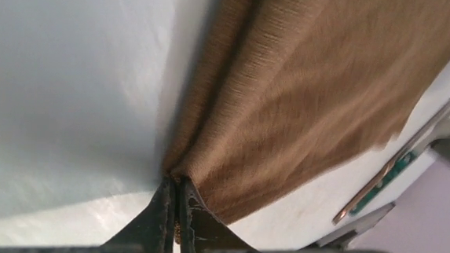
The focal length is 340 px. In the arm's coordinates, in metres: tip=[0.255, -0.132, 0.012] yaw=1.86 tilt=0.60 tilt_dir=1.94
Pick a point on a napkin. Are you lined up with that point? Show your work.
Napkin: at (312, 73)
Spot straight below the gripper: (176, 181)
Gap right in the image ≈ 0.073 m
Gap up in the image ≈ 0.031 m
Image right, in the arm's axes = (cos(yaw), sin(yaw)) = (cos(1.86), sin(1.86)) = (-0.285, 0.958)
Image up, in the arm's axes = (-sin(yaw), cos(yaw)) = (-0.958, -0.285)
Move = gap right × image right + gap up × image up = 0.073 × (-0.285, 0.958) + 0.031 × (-0.958, -0.285) = (-0.051, 0.061) m
Goal = tip + move = (0.255, -0.132) + (-0.051, 0.061) = (0.204, -0.071) m
Distance to move = √((-0.051)² + 0.061²) = 0.080 m
Lined up (within 0.02 m)? 0.080 ≥ 0.02, so no
